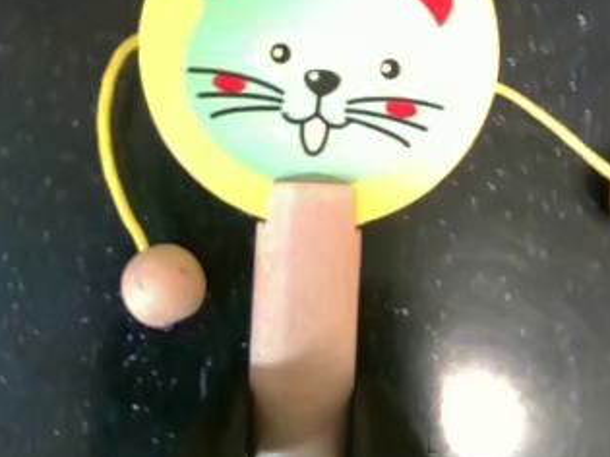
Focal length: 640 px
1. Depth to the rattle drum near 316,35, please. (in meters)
0.077 meters
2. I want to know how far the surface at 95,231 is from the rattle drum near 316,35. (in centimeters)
4.5 centimeters
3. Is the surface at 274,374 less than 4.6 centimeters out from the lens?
No
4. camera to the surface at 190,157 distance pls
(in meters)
0.081 meters
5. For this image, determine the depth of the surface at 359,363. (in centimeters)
10.1 centimeters
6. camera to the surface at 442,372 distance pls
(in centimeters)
10.2 centimeters
